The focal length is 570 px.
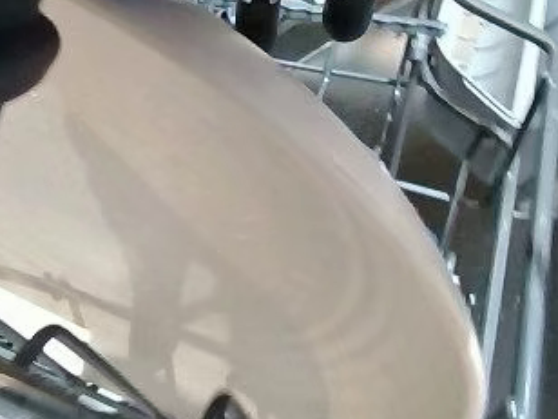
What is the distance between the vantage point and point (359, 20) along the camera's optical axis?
0.484 feet

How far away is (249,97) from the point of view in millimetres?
77

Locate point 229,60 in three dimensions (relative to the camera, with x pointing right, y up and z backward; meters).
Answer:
(-0.007, 0.020, -0.077)

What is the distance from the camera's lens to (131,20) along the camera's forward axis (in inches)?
2.88

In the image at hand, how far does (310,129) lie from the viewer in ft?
0.26

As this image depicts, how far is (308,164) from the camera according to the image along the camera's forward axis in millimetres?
82

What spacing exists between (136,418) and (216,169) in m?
0.11

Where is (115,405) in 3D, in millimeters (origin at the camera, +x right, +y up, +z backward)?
(-52, -61, -176)

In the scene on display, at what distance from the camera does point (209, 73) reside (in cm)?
7.6

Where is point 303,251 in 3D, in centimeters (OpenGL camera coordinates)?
(0.4, -0.7, -10.2)

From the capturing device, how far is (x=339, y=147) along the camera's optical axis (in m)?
0.08

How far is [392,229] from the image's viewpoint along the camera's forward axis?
88 millimetres

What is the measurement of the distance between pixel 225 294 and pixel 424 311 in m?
0.05

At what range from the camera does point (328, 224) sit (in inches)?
3.60
